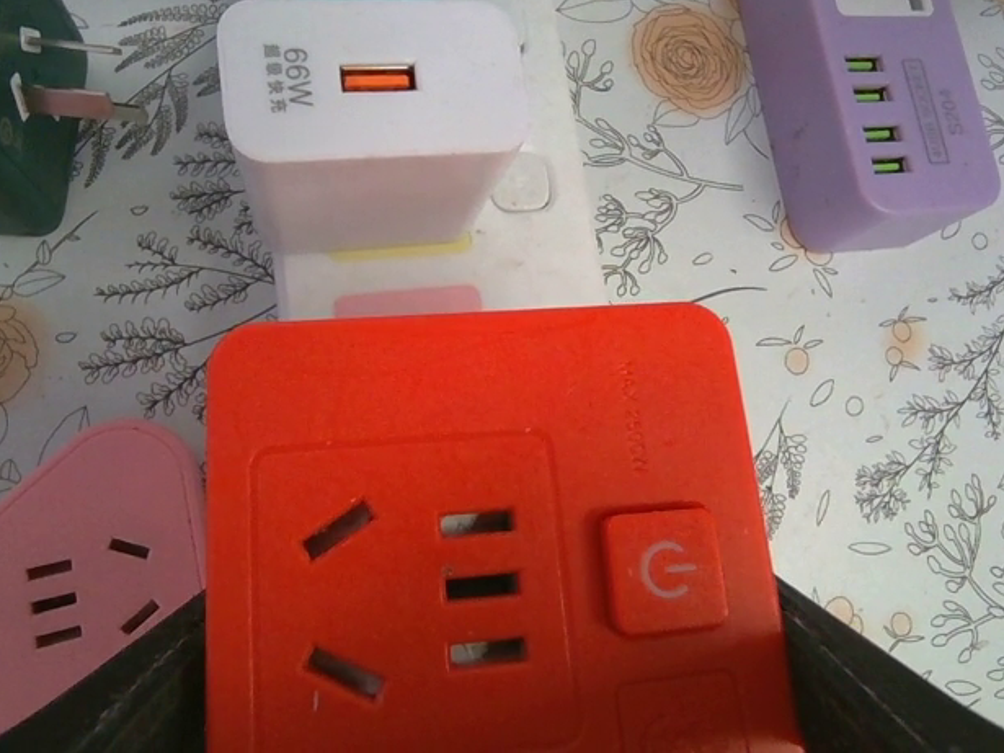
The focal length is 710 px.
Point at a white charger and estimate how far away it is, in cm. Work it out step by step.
Location: (374, 84)
Edges: (227, 130), (528, 106)
Size in pixels = sqrt((528 - 227)**2 + (130 - 106)**2) = 302 px
Physical size ~ 5.0 cm
Distance from the camera = focal length * physical size / size in pixels = 710 * 5.0 / 302 = 11.8 cm
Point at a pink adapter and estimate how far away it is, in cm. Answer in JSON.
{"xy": [67, 572], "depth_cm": 13.6}
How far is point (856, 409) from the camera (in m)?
0.21
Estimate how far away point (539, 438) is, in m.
0.07
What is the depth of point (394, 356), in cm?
7.5
